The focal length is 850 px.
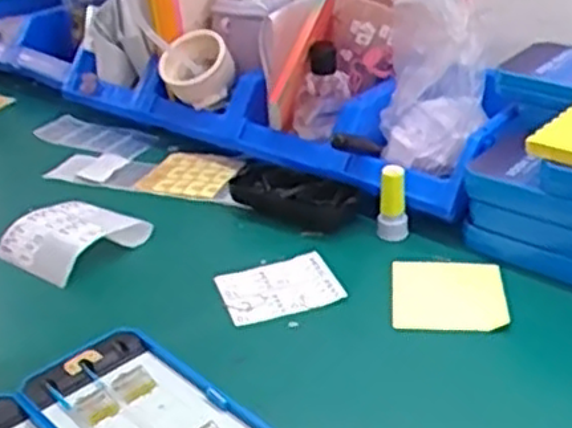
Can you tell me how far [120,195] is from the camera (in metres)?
0.795

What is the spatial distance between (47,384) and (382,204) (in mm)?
287

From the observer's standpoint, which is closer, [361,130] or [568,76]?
[568,76]

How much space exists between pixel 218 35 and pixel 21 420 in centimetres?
44.6

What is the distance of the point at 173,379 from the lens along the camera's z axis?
546 mm

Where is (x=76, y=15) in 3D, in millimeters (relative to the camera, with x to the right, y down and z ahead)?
(-238, -226, 961)

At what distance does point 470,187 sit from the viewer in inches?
25.53

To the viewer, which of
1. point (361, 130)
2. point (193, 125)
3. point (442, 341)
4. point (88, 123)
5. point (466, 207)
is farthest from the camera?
point (88, 123)

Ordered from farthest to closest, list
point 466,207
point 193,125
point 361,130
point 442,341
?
point 193,125
point 361,130
point 466,207
point 442,341

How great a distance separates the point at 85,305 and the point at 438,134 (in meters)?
0.317

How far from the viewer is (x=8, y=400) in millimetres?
517

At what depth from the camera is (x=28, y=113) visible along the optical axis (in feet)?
3.381

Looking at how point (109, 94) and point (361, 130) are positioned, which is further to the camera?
point (109, 94)

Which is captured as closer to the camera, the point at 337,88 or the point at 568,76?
the point at 568,76

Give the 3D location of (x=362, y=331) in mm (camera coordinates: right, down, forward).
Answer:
(53, 82, 586)

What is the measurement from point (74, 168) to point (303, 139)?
0.239m

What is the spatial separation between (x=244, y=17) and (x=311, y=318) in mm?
365

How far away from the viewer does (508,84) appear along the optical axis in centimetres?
68.3

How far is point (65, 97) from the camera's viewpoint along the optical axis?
0.943 metres

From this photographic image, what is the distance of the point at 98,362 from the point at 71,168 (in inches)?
13.20

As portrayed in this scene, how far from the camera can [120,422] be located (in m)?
0.518

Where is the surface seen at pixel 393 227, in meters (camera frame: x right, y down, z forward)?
(0.086, 0.011, 0.680)

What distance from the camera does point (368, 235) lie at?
26.97 inches
